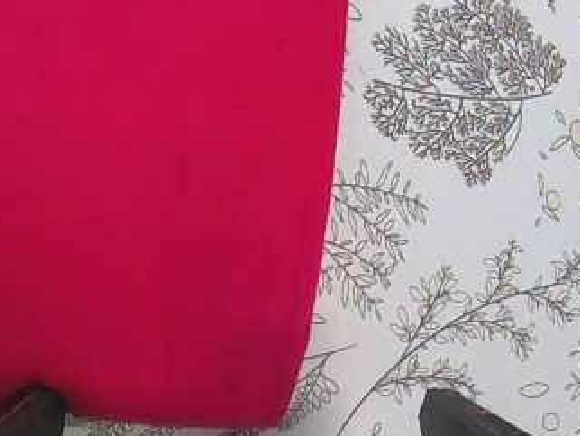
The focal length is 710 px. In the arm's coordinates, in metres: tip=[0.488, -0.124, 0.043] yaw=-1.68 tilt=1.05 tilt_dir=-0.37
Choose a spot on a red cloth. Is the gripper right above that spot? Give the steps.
Red cloth: pixel (11, 127)
Spot straight below the gripper: (214, 403)
Gap right in the picture ≈ -0.049 m
Gap up in the picture ≈ 0.054 m
Picture right, in the arm's axes = (cos(yaw), sin(yaw)) = (cos(-1.68), sin(-1.68)) = (-0.109, -0.994)
Picture up, in the arm's axes = (-sin(yaw), cos(yaw)) = (0.994, -0.109)
Move = gap right × picture right + gap up × picture up = -0.049 × (-0.109, -0.994) + 0.054 × (0.994, -0.109) = (0.059, 0.043) m
Target = tip + move = (0.488, -0.124) + (0.059, 0.043) = (0.547, -0.081) m
Length of the move = √(0.059² + 0.043²) = 0.073 m
Lined up (within 0.02 m)? 0.073 ≥ 0.02, so no
